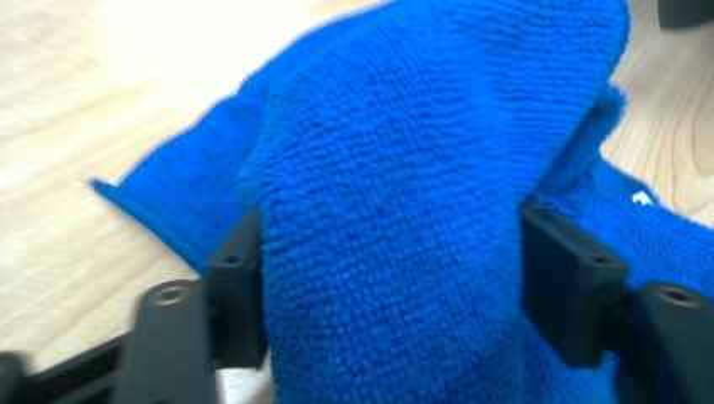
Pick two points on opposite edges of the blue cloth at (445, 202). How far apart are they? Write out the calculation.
Real span ≈ 20.5 cm
Endpoints: (115, 202), (657, 202)
Span in the image = 657 - 115 = 542 px
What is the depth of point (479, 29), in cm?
7.9
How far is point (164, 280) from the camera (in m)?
0.116
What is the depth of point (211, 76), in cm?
16.6
